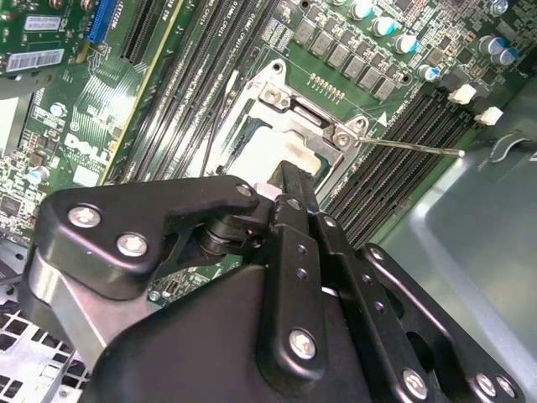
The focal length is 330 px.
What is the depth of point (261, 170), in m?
0.20
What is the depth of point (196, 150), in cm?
19.7
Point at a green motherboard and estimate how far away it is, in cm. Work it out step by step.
Position in the image: (174, 88)
Edges: (24, 122), (493, 122)
Size in pixels = 493 - 24 = 469 px
Actual size ≈ 26.2 cm
Distance = focal length × actual size / size in pixels = 330 × 26.2 / 469 = 18.4 cm
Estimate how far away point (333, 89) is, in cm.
18.3
